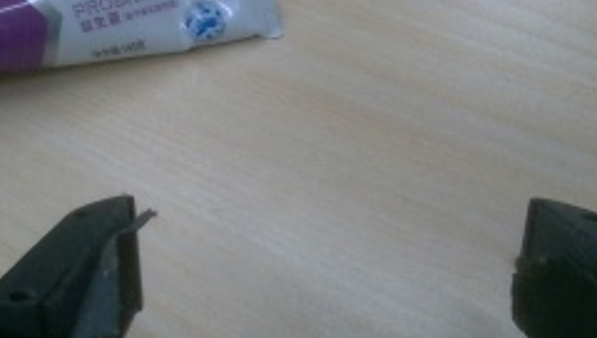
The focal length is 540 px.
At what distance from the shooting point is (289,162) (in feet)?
0.495

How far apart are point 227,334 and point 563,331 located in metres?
0.074

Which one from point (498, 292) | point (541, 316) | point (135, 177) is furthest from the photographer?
point (135, 177)

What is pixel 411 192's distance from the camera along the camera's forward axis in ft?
0.469

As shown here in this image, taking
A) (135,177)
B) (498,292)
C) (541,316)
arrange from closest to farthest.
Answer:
(541,316) → (498,292) → (135,177)

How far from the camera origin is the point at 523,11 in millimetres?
172

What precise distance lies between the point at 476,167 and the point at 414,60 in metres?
0.040

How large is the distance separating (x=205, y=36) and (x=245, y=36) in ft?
0.042

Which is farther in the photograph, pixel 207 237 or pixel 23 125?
pixel 23 125

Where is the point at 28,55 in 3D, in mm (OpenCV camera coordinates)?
(-81, -34, 161)

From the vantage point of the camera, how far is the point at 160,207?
148 mm

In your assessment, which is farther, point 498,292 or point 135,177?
point 135,177

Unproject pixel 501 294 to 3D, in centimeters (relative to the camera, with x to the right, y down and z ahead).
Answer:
(4.7, 2.9, 12.7)

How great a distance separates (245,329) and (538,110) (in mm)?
99

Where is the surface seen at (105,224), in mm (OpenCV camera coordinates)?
(-30, 9, 82)

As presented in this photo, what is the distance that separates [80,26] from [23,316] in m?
0.120

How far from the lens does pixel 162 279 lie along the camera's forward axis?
136mm

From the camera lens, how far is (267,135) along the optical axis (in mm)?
157

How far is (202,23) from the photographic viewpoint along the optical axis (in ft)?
0.551

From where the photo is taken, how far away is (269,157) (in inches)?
6.00

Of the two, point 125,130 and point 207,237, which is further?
point 125,130

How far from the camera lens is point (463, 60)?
16.4cm

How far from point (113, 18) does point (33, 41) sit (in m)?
0.024
